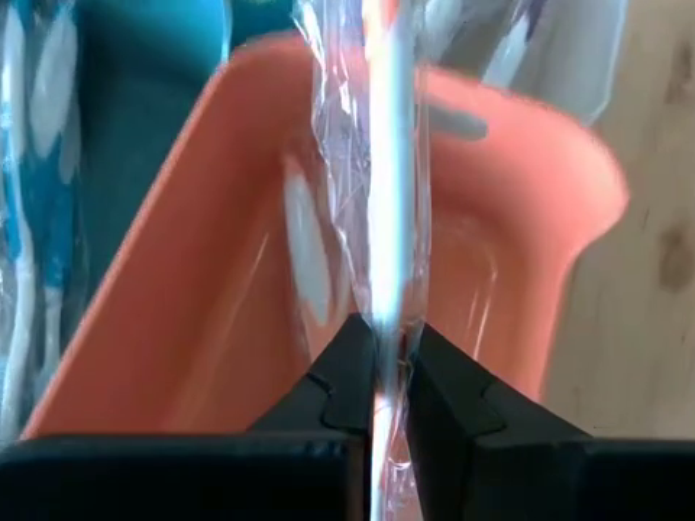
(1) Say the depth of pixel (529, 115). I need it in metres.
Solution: Approx. 0.164 metres.
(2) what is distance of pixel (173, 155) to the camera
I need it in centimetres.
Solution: Approx. 14.5 centimetres.
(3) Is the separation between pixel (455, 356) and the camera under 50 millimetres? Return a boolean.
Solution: False
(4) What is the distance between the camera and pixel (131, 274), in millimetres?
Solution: Approx. 139 millimetres.
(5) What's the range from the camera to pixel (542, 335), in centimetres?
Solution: Approx. 17.1 centimetres.
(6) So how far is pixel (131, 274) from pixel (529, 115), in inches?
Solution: Approx. 5.6 inches.
